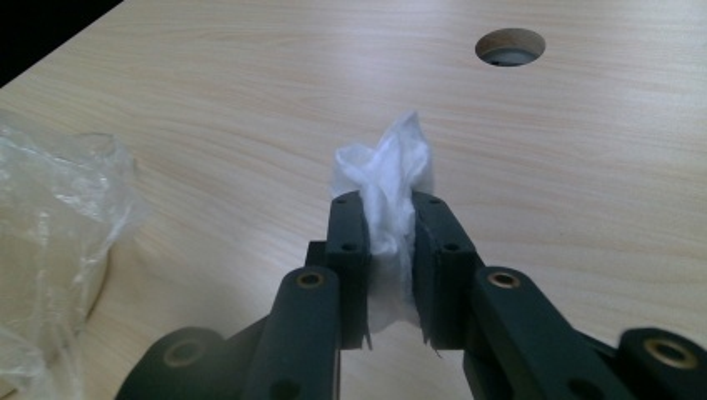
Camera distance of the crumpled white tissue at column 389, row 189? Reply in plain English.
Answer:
Looks like 108 millimetres.
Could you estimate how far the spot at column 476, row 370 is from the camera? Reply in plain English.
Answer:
Close to 72 millimetres.
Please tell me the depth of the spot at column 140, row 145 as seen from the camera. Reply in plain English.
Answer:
306 millimetres.
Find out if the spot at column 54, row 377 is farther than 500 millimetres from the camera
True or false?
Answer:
False
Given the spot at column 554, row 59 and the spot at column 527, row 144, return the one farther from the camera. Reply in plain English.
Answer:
The spot at column 554, row 59 is farther.
